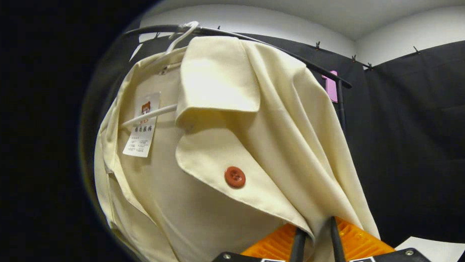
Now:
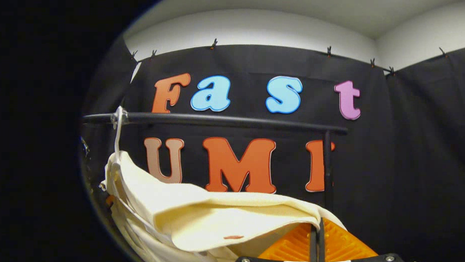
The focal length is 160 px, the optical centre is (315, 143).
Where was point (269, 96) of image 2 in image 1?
hidden
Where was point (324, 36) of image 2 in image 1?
[312, 34]
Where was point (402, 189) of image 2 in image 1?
[383, 168]
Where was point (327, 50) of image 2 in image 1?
[316, 45]
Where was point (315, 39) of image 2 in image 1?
[304, 35]
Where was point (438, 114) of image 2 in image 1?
[412, 100]
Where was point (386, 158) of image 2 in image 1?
[367, 139]
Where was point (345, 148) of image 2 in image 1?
hidden
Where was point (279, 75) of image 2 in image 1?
hidden
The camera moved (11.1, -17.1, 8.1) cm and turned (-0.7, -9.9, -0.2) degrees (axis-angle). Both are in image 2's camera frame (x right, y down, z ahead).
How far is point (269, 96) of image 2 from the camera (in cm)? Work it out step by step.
In image 1: hidden, so can't triangulate
Depth by eye ~ 81.0 cm
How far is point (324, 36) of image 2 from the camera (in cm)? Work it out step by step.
In image 1: (312, 34)
Lens distortion: too large to triangulate
Depth by eye ~ 155.8 cm
